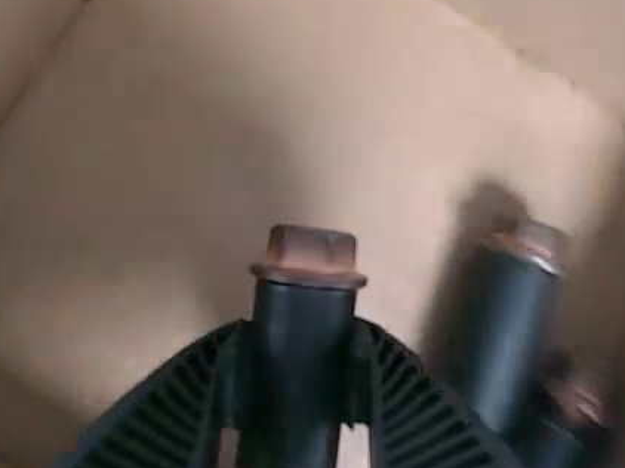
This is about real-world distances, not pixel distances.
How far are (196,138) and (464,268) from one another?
7.2cm

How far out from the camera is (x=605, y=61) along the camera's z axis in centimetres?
14.8

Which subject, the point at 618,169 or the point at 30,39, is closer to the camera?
the point at 30,39

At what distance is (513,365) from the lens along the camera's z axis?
5.71 inches

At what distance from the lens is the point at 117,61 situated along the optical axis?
16.0 centimetres

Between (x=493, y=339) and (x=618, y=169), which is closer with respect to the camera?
(x=493, y=339)

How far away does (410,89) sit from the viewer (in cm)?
16.6

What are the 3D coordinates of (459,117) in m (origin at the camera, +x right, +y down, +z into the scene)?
(0.037, -0.029, 0.166)

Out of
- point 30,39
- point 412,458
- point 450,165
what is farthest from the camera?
point 450,165

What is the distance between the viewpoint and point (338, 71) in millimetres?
165

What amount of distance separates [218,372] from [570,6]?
0.10 m

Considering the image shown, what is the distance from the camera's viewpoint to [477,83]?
16.8 cm

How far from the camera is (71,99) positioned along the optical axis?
6.24 inches

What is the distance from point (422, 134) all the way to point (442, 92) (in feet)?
0.04

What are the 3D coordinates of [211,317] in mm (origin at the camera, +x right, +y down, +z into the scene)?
(-24, 19, 157)

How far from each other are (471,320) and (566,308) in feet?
0.11

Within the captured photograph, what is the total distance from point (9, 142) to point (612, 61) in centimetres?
13.8

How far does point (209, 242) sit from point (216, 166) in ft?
0.06

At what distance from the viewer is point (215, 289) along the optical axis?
15.7cm

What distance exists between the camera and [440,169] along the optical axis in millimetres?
165

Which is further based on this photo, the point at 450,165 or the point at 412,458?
the point at 450,165

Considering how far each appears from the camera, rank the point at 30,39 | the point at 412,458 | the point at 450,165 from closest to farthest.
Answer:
1. the point at 412,458
2. the point at 30,39
3. the point at 450,165

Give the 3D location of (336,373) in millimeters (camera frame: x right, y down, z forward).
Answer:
(4, 25, 118)
